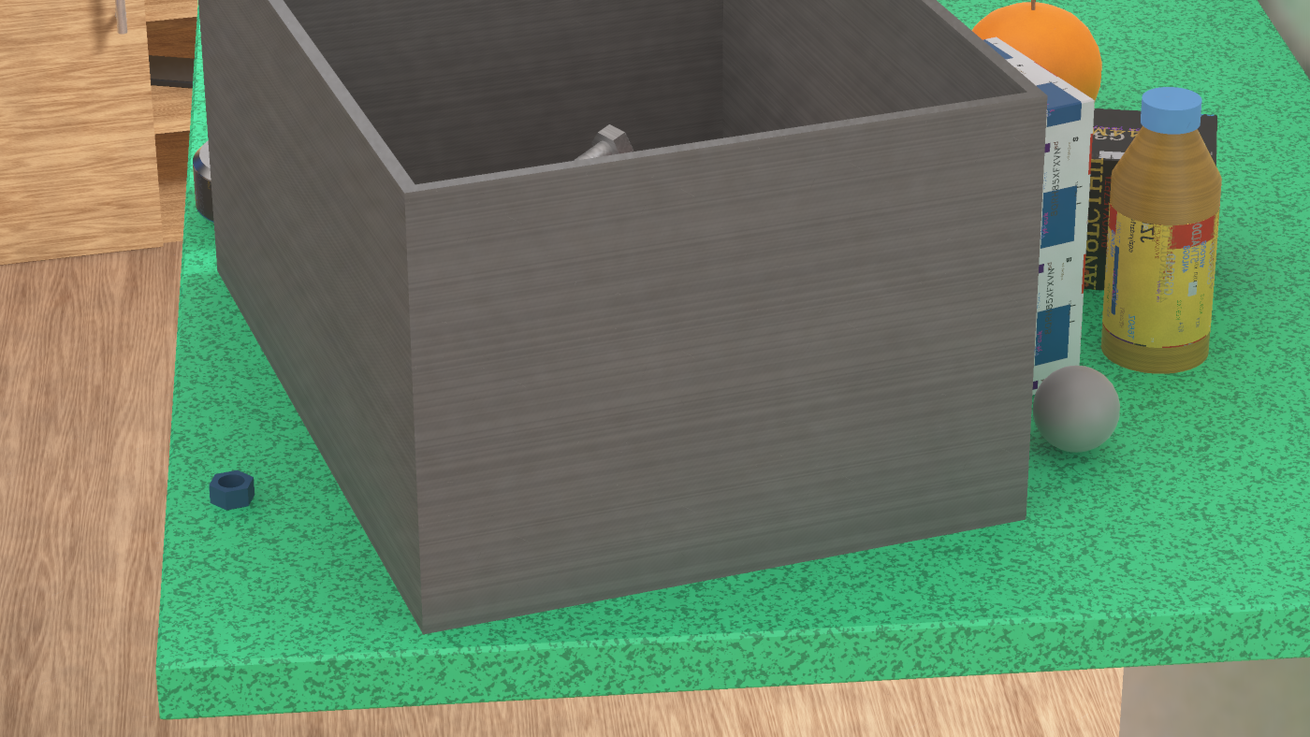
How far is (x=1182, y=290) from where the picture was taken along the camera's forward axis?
1786mm

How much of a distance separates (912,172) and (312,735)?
1.645m

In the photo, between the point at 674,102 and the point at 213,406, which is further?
the point at 674,102

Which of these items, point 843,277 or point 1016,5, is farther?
point 1016,5

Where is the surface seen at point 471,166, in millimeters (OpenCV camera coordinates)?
(-102, -112, 1938)

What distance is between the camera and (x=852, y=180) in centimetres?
155.8

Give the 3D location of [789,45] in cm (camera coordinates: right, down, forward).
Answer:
(7.1, -17.1, 185.8)

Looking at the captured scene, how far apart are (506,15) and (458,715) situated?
1.328m

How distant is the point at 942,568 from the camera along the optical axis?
1.636 metres

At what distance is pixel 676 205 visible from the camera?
5.027 feet

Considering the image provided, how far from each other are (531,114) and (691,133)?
3.85 inches

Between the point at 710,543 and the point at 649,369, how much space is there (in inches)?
3.95

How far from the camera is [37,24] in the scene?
3828 mm

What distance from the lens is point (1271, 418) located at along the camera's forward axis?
5.786ft

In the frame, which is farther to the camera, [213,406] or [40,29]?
[40,29]

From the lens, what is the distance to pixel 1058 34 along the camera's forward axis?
2030 mm

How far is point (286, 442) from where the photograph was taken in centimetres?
174.6
